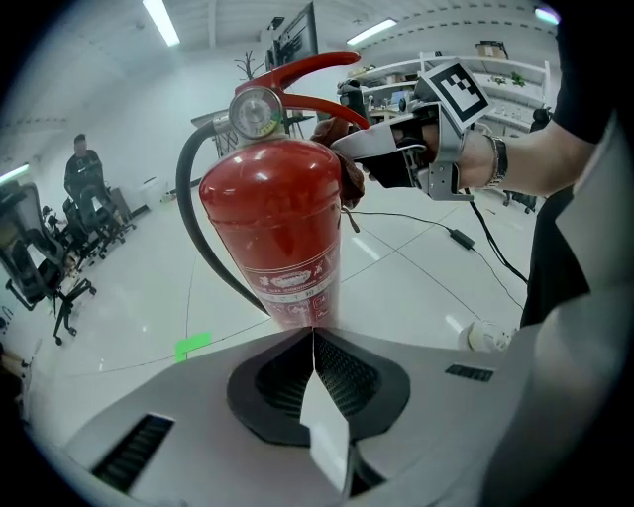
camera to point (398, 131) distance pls Approx. 11.7 cm.
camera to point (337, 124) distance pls Approx. 14.5 cm.
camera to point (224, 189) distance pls Approx. 8.3 cm.
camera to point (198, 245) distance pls Approx. 14.8 cm.
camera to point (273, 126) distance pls Approx. 8.7 cm.
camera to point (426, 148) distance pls Approx. 11.8 cm.
